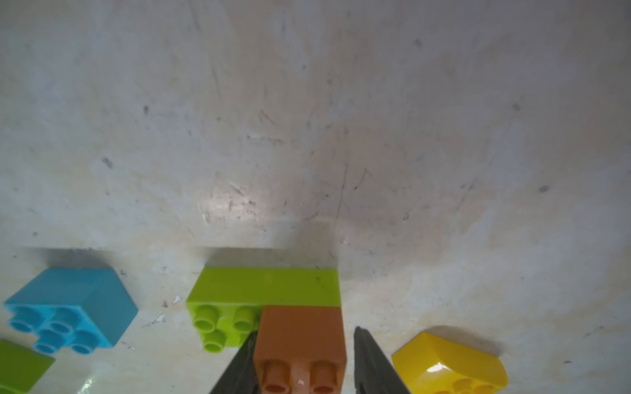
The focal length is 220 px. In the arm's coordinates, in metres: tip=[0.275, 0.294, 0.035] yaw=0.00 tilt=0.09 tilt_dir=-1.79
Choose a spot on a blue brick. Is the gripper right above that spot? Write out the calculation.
Blue brick: pixel (75, 307)
Where the gripper would land: (312, 331)
Error right in the image: about -0.102 m
Error up in the image: about 0.008 m
Image right, in the arm's axes = (cos(yaw), sin(yaw)) = (cos(0.00), sin(0.00)) = (1.000, 0.000)
Image up, in the arm's axes = (-sin(yaw), cos(yaw)) = (0.000, 1.000)
Move = error right * image right + error up * image up = -0.102 * (1.000, 0.000) + 0.008 * (0.000, 1.000) = (-0.102, 0.008) m
Target = tip + move = (0.275, 0.294) + (-0.102, 0.008) = (0.173, 0.302) m
Length of the move = sqrt((-0.102)^2 + 0.008^2) = 0.102 m
Lined up (within 0.02 m)? 0.102 >= 0.02, so no
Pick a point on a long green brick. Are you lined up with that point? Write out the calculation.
Long green brick: pixel (231, 293)
Where the gripper would land: (312, 331)
Error right in the image: about -0.034 m
Error up in the image: about 0.016 m
Image right, in the arm's axes = (cos(yaw), sin(yaw)) = (cos(0.00), sin(0.00)) = (1.000, 0.000)
Image up, in the arm's axes = (-sin(yaw), cos(yaw)) = (0.000, 1.000)
Move = error right * image right + error up * image up = -0.034 * (1.000, 0.000) + 0.016 * (0.000, 1.000) = (-0.034, 0.016) m
Target = tip + move = (0.275, 0.294) + (-0.034, 0.016) = (0.241, 0.310) m
Length of the move = sqrt((-0.034)^2 + 0.016^2) = 0.038 m
Lined up (within 0.02 m)? 0.038 >= 0.02, so no
